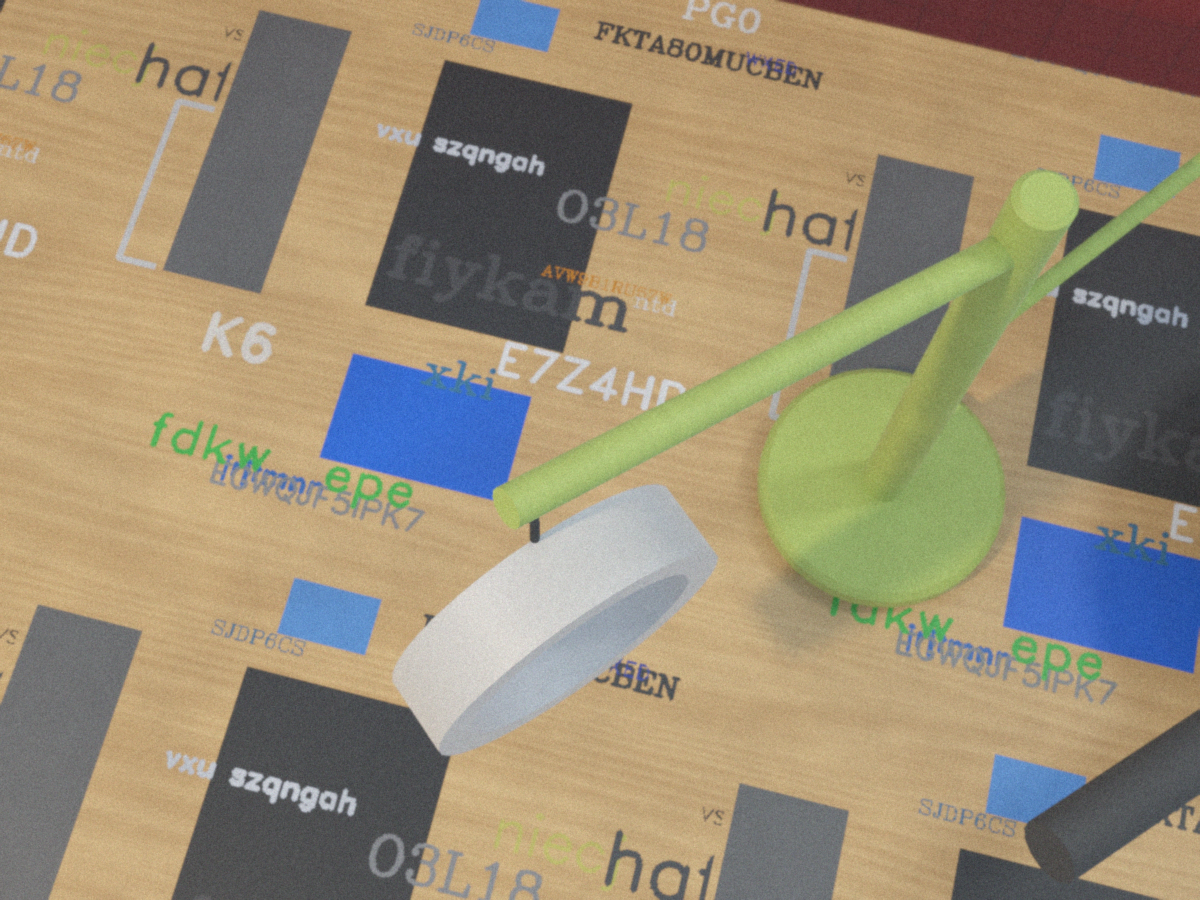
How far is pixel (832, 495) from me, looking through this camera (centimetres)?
69.9

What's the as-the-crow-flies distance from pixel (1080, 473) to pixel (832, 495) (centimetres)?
10.9

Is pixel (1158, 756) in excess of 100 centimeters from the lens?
No.

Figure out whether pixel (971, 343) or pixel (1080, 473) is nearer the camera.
pixel (971, 343)

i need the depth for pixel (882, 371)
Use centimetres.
71.9

